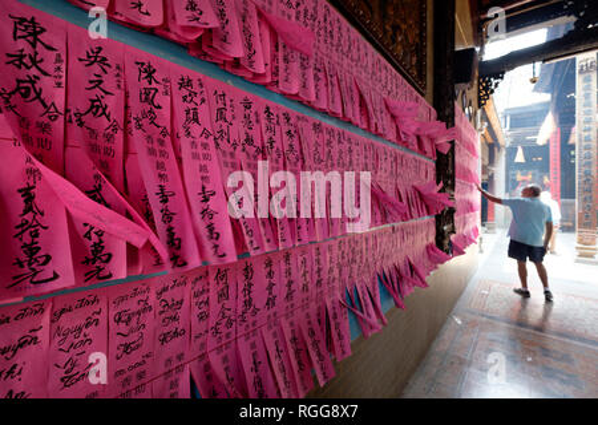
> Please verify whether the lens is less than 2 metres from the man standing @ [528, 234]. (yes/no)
No
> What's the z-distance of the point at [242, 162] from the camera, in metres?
Approximately 0.95 metres
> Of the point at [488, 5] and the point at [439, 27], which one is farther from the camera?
The point at [488, 5]
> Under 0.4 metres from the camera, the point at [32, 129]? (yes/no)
No
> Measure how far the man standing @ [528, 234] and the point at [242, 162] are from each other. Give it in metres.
Approximately 4.69 metres
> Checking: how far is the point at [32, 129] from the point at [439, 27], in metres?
Approximately 3.11 metres
